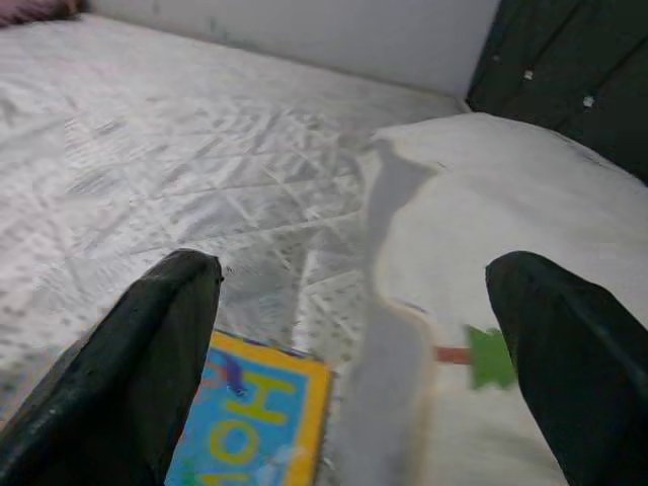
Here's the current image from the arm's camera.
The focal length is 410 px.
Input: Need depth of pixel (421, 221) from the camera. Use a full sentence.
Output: The distance between the lens and pixel (421, 221) is 32.5 centimetres.
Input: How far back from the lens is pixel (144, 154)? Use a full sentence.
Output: The camera sees pixel (144, 154) at a depth of 60.1 centimetres.
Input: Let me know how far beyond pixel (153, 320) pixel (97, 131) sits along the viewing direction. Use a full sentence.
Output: Compared with pixel (153, 320), pixel (97, 131) is farther from the lens by 57.3 centimetres.
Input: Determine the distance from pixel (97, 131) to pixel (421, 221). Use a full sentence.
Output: Going straight from pixel (97, 131) to pixel (421, 221) covers 54.8 centimetres.
